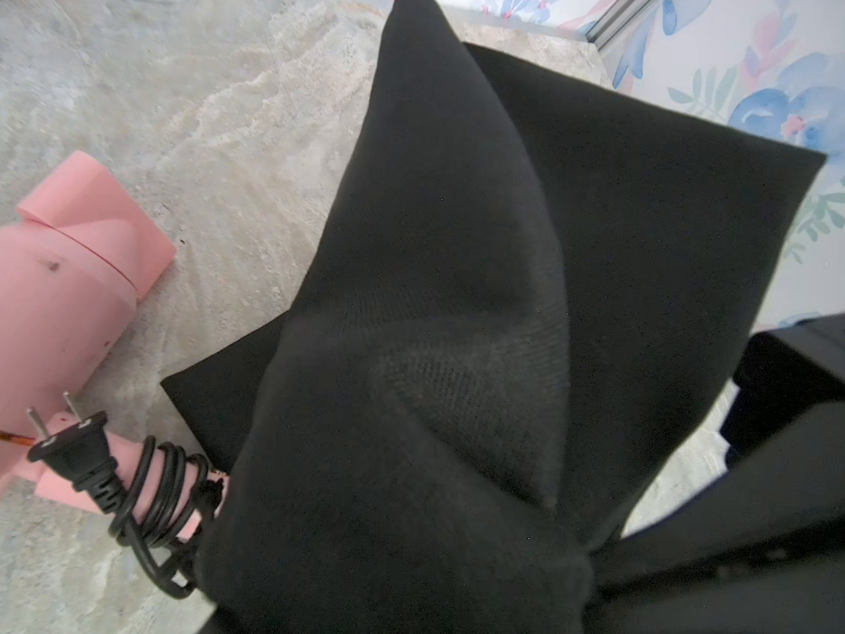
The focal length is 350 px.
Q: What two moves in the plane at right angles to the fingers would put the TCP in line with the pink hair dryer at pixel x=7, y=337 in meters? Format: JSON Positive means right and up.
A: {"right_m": -0.153, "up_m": 0.017}
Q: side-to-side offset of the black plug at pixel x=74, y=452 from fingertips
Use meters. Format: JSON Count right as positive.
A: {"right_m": -0.128}
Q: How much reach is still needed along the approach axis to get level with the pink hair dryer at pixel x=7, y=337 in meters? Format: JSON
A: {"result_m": 0.065}
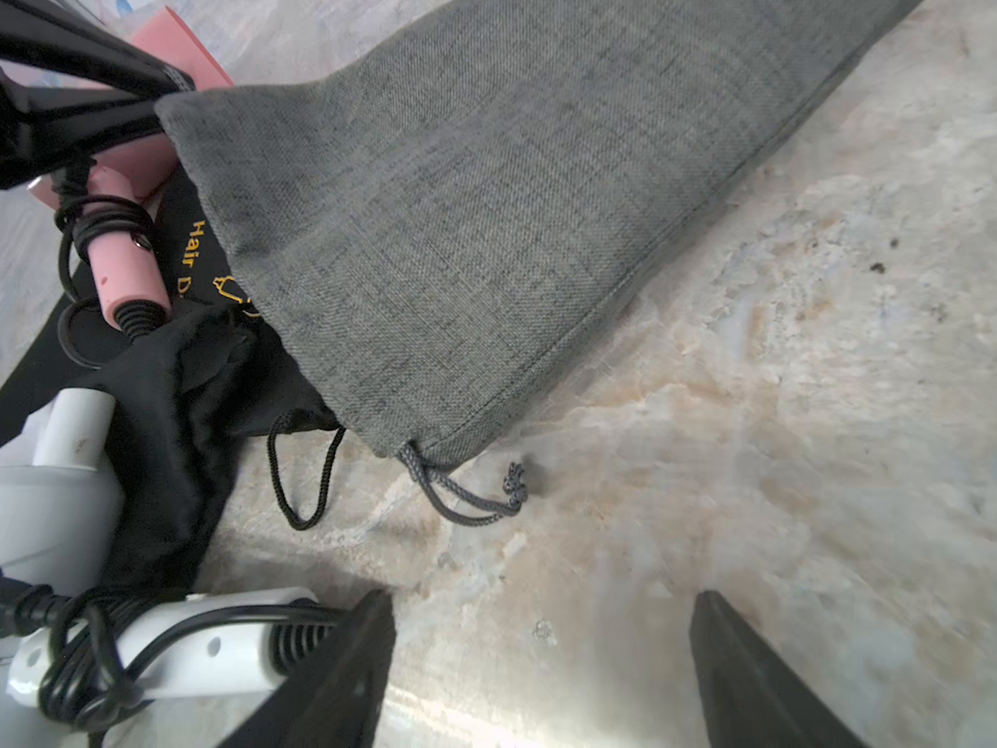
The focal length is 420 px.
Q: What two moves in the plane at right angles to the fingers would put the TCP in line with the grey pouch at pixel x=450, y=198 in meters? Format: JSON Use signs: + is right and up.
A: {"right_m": -0.038, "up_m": 0.073}
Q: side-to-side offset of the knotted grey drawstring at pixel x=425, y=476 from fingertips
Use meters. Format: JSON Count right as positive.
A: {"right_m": -0.044}
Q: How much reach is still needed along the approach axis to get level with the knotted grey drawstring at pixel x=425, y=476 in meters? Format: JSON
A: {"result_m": 0.055}
